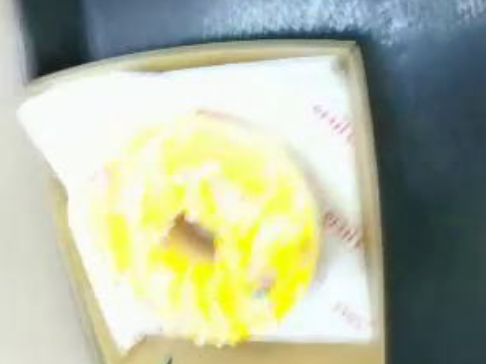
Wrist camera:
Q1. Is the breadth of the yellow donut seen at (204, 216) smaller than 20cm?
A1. yes

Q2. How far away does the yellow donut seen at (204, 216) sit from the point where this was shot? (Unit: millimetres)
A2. 214mm

